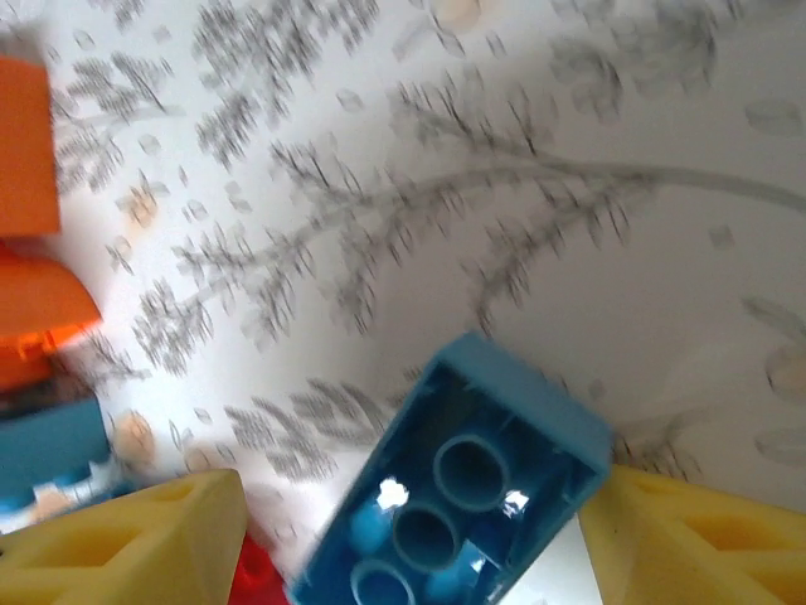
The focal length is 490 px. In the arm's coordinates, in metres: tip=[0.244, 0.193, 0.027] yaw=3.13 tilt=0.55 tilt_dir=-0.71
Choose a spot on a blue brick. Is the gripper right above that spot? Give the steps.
Blue brick: pixel (479, 429)
Spot straight below the gripper: (412, 489)
Error right in the image ≈ 0.015 m
Error up in the image ≈ 0.016 m
Image right, in the arm's axes = (cos(yaw), sin(yaw)) = (cos(3.13), sin(3.13)) = (-1.000, 0.012)
Image up, in the arm's axes = (-sin(yaw), cos(yaw)) = (-0.012, -1.000)
Move = error right × image right + error up × image up = 0.015 × (-1.000, 0.012) + 0.016 × (-0.012, -1.000) = (-0.015, -0.016) m
Goal = tip + move = (0.244, 0.193) + (-0.015, -0.016) = (0.229, 0.177) m
Distance to move = √((-0.015)² + (-0.016)²) = 0.022 m
Lined up (within 0.02 m)? 0.022 ≥ 0.02, so no
